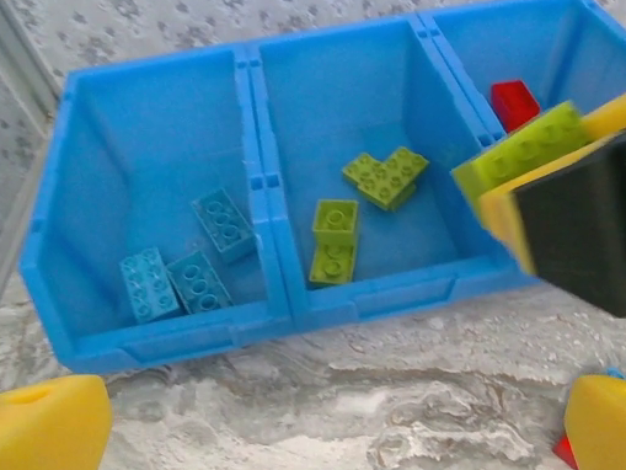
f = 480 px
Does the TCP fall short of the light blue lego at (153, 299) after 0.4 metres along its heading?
No
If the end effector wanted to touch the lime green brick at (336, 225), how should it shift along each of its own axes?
Right: 0.1 centimetres / down: 9.5 centimetres / forward: 27.2 centimetres
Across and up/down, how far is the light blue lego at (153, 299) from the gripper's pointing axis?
Left: 13.8 centimetres / down: 14.0 centimetres
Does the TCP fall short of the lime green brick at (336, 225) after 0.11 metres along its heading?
Yes
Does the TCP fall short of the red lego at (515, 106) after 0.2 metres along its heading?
Yes
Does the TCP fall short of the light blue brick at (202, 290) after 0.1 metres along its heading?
Yes
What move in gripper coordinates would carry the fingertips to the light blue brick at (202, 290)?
Left: 10.3 centimetres / down: 14.0 centimetres / forward: 24.6 centimetres
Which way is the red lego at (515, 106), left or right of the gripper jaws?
Right
